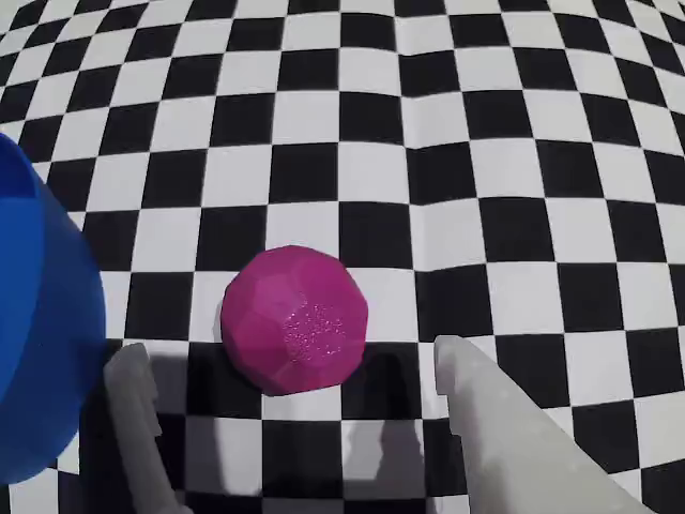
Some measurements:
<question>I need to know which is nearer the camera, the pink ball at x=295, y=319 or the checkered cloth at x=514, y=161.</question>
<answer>pink ball</answer>
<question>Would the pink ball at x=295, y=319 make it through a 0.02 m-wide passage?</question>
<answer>nope</answer>
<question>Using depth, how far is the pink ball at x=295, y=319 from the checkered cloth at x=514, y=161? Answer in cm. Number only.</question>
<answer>8.6</answer>
